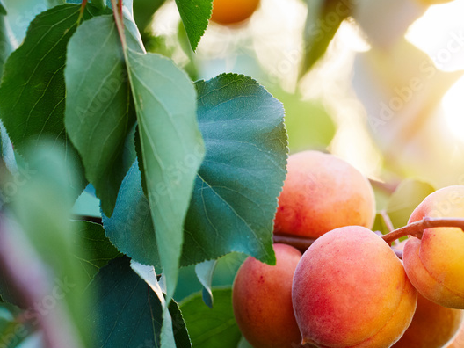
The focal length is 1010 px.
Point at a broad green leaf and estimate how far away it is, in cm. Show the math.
Location: (164, 152)
Edges: (159, 55), (170, 296)
Span in the image = sqrt((170 - 159)^2 + (296 - 55)^2) = 241 px
Real span ≈ 8.2 cm
Depth = focal length * real span / span in the image = 1010 * 8.2 / 241 = 34.4 cm
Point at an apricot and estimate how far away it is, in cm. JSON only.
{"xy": [352, 294], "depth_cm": 37.8}
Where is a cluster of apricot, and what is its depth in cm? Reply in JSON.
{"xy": [375, 280], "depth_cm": 38.0}
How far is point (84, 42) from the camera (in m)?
0.355
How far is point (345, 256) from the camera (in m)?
0.382
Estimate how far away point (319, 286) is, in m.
0.381
